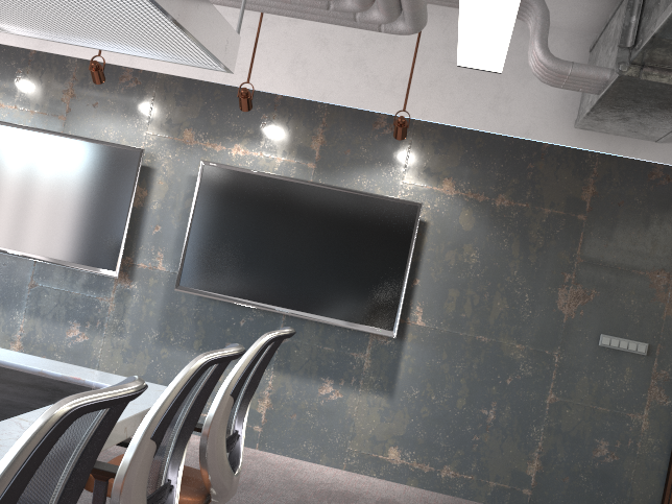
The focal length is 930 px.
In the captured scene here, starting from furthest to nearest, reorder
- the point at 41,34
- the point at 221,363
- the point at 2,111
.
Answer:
1. the point at 2,111
2. the point at 41,34
3. the point at 221,363

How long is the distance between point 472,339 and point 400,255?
78cm

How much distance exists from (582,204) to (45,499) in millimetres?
5031

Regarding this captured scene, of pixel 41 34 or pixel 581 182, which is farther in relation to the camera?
pixel 581 182

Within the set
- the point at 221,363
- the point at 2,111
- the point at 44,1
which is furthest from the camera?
the point at 2,111

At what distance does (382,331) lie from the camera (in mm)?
6426

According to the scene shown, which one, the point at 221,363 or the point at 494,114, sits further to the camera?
the point at 494,114

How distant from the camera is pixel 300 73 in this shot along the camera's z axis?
21.9 ft

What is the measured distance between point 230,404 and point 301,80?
11.9 feet

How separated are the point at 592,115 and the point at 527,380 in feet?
6.12

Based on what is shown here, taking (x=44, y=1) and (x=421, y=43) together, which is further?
(x=421, y=43)

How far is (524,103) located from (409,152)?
0.87 m

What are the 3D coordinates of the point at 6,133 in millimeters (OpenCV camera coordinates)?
(-2438, -881, 6804)

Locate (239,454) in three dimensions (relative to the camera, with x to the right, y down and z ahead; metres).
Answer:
(-0.40, 0.84, 3.86)

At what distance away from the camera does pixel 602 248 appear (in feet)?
21.0

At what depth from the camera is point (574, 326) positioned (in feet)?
21.0

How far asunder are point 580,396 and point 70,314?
3.71 metres

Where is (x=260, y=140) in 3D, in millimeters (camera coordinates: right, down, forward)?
(-550, -811, 6699)

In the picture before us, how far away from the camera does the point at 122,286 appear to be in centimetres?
680

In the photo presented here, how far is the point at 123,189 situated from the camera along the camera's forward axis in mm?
6685

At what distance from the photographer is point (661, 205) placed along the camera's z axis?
6350 millimetres

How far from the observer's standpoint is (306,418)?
6610 millimetres

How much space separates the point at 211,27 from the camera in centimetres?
420
